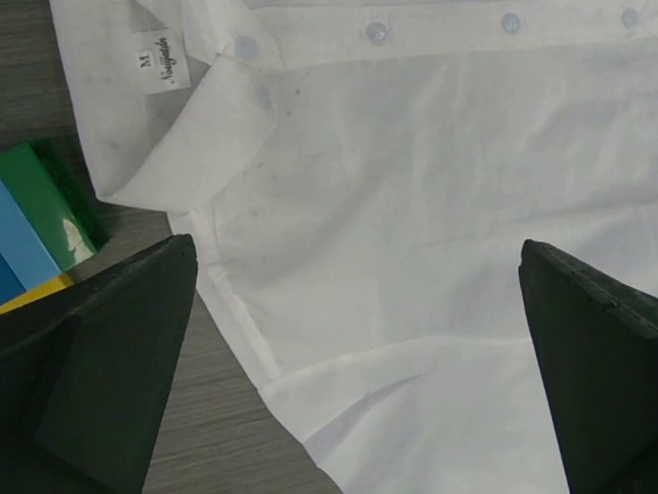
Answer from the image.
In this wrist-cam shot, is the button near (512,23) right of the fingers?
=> yes
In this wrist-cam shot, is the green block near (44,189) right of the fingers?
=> no
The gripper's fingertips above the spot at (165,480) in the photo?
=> Yes.
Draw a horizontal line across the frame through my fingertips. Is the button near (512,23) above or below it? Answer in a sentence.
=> The button near (512,23) appears above the fingertips in the frame.
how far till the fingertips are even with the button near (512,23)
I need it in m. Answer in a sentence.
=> Measured along the approach axis, the fingertips are short of the button near (512,23) by 0.214 metres.
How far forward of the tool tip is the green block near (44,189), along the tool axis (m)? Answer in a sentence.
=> The green block near (44,189) lies ahead of the gripper tips, along the gripper axis, by 0.091 metres.
